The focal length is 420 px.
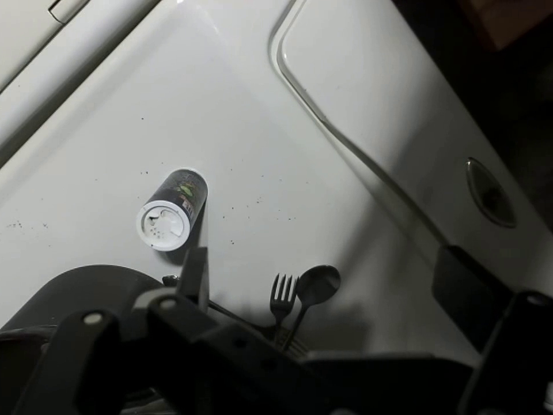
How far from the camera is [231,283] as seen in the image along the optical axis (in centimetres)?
43.3

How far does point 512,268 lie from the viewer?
0.457 meters

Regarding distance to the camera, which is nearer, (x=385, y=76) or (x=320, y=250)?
(x=385, y=76)

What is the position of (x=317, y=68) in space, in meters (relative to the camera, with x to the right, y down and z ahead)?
(0.035, -0.119, 0.368)

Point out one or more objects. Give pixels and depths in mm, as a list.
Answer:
- small cylindrical shaker (163, 227): 314 mm
- silver metal spoon (318, 287): 430 mm
- silver metal fork (283, 296): 436 mm

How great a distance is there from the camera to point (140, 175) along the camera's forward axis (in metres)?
0.393

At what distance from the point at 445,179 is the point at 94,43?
346 mm

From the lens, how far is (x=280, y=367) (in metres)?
0.085

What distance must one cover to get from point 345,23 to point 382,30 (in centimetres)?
3.2

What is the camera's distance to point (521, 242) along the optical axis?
0.463m

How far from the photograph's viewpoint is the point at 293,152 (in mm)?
387

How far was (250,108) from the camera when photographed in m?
0.373

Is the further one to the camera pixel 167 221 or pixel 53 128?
pixel 53 128

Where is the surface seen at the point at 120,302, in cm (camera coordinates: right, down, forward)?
(-13.3, 8.2, 35.2)

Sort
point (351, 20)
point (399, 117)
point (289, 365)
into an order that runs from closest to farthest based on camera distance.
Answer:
point (289, 365) < point (351, 20) < point (399, 117)

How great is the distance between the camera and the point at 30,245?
16.35 inches

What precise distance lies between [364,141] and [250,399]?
337 millimetres

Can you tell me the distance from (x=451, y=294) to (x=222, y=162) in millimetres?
271
